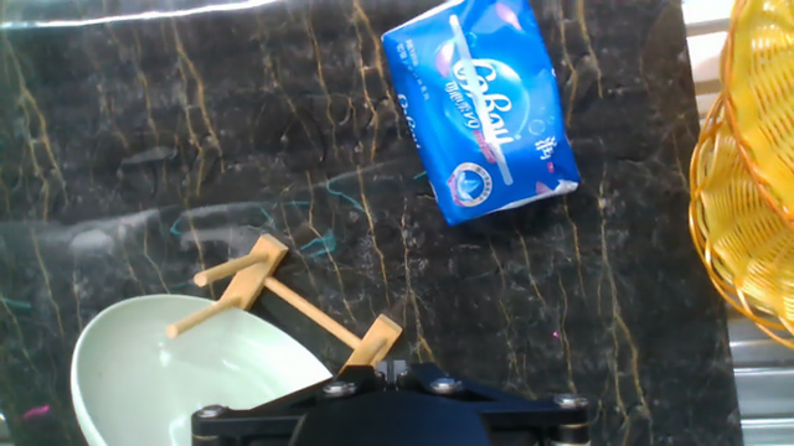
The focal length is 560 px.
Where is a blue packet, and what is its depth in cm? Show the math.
Location: (469, 63)
Edge pixels: (409, 125), (556, 83)
Size in pixels = √((556 - 409)² + (125 - 83)²) = 153 px
Actual size ≈ 10.2 cm
Distance from the camera = focal length × actual size / size in pixels = 560 × 10.2 / 153 = 37.3 cm
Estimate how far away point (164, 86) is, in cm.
45.5
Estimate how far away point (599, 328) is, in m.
0.42
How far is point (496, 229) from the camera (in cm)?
42.3
